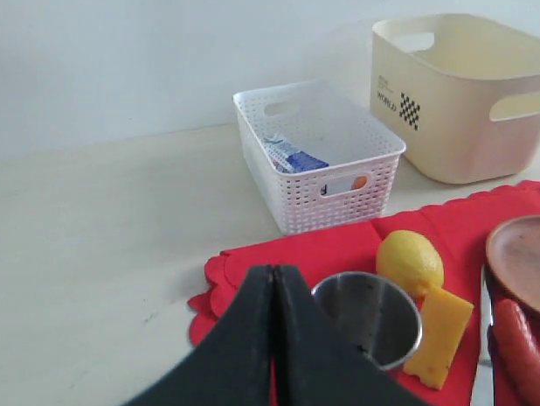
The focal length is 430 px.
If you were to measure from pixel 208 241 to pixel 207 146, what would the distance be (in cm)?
20.9

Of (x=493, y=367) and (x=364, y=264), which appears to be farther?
(x=364, y=264)

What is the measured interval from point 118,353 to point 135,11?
1.403ft

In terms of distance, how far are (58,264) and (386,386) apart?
1.528ft

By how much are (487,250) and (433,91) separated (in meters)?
0.18

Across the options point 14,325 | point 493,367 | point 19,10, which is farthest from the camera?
point 19,10

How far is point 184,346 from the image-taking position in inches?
14.89

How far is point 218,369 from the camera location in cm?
7.1

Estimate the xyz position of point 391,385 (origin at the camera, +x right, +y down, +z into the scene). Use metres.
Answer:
(0.018, 0.027, 0.067)

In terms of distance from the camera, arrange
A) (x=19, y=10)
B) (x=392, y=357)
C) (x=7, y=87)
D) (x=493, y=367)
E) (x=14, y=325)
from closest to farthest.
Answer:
1. (x=392, y=357)
2. (x=493, y=367)
3. (x=14, y=325)
4. (x=19, y=10)
5. (x=7, y=87)

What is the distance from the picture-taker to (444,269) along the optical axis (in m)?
0.43

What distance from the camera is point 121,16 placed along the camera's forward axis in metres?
0.56

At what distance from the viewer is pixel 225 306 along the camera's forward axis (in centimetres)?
39.9

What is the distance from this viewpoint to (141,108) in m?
0.65

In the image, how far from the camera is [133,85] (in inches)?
24.53

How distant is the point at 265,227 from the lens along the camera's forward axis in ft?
1.61

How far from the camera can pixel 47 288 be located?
0.44 m

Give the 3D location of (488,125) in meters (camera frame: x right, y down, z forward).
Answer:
(0.242, -0.086, 0.476)

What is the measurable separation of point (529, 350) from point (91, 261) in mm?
410

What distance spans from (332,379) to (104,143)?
0.66 meters

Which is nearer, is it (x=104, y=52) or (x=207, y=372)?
(x=207, y=372)

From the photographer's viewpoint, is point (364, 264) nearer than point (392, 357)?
No

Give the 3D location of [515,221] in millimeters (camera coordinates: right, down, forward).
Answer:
(256, 19, 454)
